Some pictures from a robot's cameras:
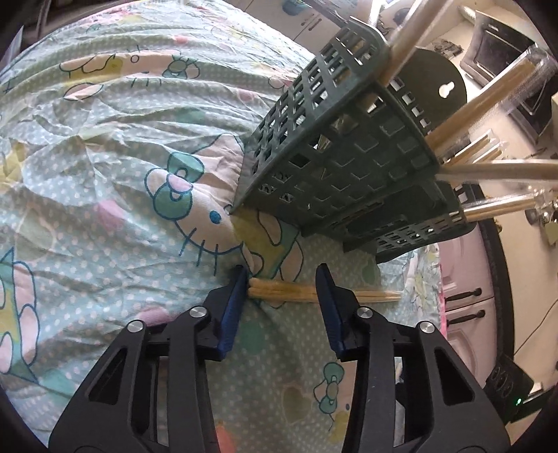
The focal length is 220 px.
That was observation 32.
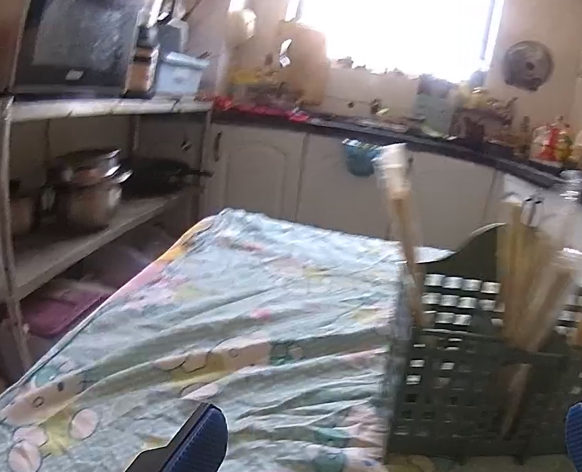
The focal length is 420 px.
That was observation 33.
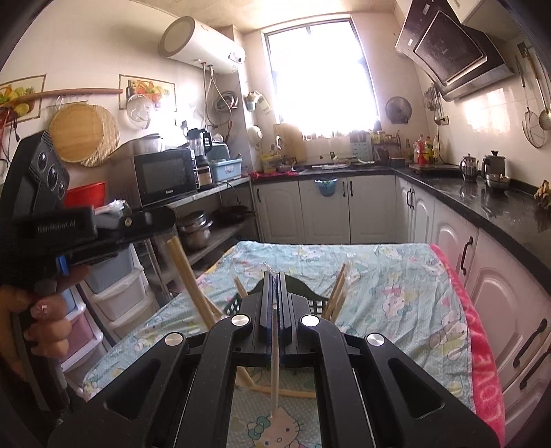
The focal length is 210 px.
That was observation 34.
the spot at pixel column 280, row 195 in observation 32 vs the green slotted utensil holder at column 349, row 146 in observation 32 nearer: The green slotted utensil holder at column 349, row 146 in observation 32
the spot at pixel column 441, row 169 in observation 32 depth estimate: 8.6 centimetres
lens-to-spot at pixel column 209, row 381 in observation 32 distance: 8.1 centimetres
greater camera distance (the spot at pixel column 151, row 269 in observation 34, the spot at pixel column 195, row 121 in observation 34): The spot at pixel column 195, row 121 in observation 34
